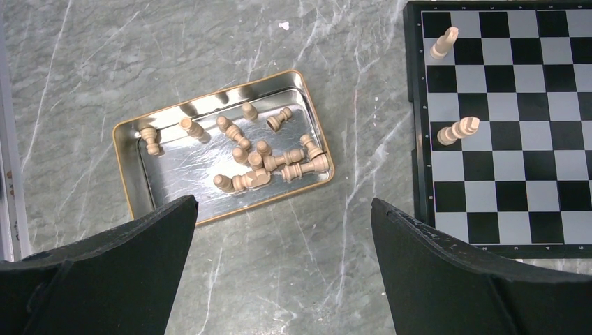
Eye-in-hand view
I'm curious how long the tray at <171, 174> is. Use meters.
Somewhere around 0.202 meters.
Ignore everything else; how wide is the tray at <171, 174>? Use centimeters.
I'd say 12.2 centimeters.
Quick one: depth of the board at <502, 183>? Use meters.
Around 0.306 meters.
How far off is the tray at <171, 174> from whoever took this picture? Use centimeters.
I'd estimate 32.5 centimeters.
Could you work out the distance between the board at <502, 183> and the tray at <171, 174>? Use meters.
~0.347 meters
